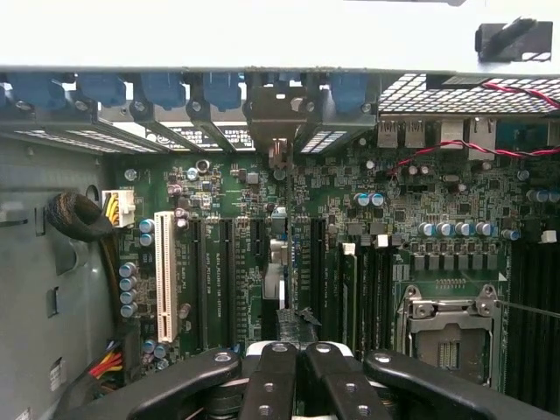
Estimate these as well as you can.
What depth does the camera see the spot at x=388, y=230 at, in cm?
23.9 centimetres.
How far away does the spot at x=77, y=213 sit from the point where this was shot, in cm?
Maybe 17.8 centimetres.
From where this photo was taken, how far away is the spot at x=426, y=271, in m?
The spot at x=426, y=271 sits about 0.242 metres away.
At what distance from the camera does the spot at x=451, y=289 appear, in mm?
Approximately 243 millimetres.
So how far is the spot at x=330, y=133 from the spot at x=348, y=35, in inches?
Close to 2.5 inches.
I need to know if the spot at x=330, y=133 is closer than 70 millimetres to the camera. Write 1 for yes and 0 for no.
0
